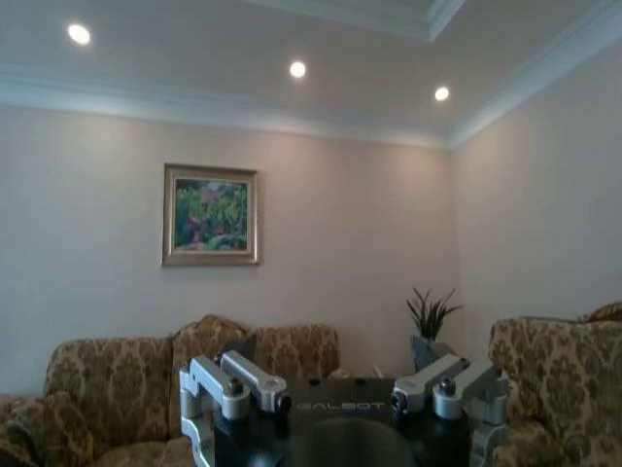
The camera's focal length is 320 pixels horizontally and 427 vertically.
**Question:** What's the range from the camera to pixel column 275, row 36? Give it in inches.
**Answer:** 91.3 in

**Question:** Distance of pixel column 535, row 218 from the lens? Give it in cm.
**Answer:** 264.6 cm

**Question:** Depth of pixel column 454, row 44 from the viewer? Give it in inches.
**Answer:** 97.3 in

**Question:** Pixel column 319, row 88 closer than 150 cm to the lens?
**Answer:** no

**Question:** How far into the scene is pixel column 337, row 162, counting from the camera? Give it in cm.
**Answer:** 321.2 cm

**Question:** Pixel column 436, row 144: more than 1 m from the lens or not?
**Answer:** yes

